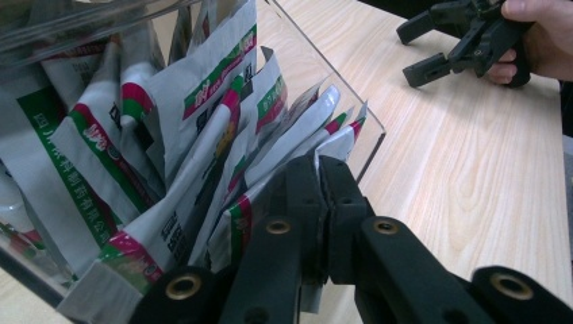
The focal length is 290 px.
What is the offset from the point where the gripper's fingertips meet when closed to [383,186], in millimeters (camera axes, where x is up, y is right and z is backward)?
(-11, 62, -106)

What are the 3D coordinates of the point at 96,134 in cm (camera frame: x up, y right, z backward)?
(0.8, -5.1, -7.8)

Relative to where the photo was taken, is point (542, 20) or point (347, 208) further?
point (542, 20)

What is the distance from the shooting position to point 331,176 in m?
0.094

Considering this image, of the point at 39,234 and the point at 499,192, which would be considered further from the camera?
the point at 499,192

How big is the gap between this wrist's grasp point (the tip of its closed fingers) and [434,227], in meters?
0.134

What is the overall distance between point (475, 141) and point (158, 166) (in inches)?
10.89

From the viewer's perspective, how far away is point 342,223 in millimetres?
78

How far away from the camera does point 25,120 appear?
0.265ft

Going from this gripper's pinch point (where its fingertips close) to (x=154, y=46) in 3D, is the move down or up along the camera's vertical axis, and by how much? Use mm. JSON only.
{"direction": "up", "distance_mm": 47}

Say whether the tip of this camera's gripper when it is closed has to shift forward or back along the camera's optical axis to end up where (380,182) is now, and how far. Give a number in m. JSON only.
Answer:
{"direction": "forward", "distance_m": 0.108}

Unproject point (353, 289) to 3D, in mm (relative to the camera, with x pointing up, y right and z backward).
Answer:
(-73, 38, -168)

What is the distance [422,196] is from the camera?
0.717 ft

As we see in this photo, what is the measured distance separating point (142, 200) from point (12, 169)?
3.3cm

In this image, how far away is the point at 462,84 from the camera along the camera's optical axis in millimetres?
328

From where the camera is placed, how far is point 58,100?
0.294 ft

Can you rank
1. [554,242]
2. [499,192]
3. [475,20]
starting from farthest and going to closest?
[475,20] → [499,192] → [554,242]

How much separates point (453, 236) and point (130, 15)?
0.714 feet

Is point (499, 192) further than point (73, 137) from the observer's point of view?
Yes

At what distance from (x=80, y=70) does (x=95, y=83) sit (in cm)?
1.3

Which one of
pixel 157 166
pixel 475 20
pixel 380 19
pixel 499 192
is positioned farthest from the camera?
pixel 380 19

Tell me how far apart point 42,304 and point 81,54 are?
130mm

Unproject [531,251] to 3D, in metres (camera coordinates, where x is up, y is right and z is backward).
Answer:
(-0.062, 0.169, -0.200)

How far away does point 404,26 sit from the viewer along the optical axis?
0.359 metres

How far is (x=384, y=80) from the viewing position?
0.314 metres

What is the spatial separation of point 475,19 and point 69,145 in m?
0.355

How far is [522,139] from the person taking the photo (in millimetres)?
279
